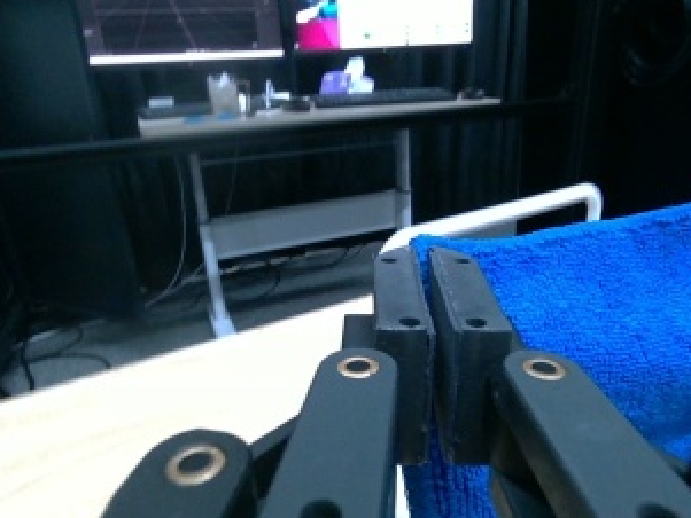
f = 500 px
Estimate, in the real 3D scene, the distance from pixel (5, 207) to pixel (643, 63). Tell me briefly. Roughly 2.00 metres in a straight line.
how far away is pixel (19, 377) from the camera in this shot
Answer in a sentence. It's 1.56 metres away.
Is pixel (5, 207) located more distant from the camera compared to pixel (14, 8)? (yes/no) yes
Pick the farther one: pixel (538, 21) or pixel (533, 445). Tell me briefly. Probably pixel (538, 21).
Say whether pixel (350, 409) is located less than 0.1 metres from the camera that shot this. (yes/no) yes
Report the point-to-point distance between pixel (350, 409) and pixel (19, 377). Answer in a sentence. That's roughly 1.83 metres.
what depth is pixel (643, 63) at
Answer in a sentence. It's 1.35 metres away.
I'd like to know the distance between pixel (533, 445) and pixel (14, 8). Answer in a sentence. My estimate is 1.70 metres.
